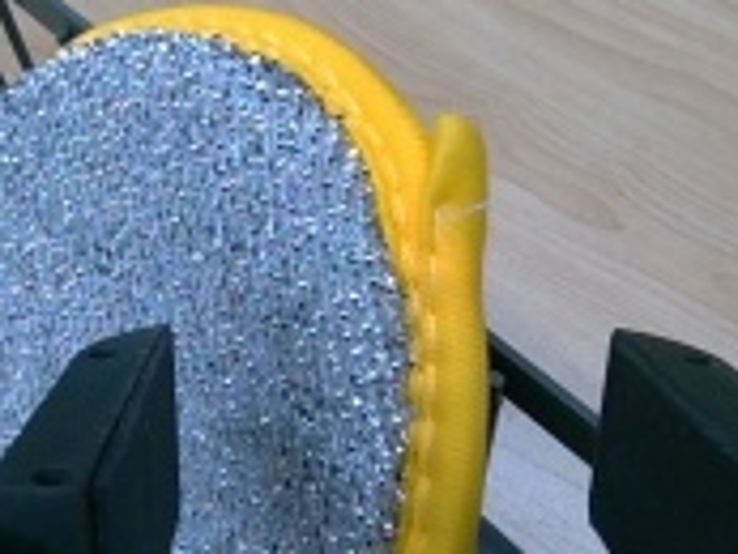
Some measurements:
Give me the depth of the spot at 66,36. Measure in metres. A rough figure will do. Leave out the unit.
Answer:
0.19
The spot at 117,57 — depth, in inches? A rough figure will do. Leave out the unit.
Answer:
5
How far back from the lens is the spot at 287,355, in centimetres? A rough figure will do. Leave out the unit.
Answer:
12
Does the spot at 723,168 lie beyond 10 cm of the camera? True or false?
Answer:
True
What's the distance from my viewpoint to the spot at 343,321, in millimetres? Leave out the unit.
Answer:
117
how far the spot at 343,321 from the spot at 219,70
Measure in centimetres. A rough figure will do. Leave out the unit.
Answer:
4
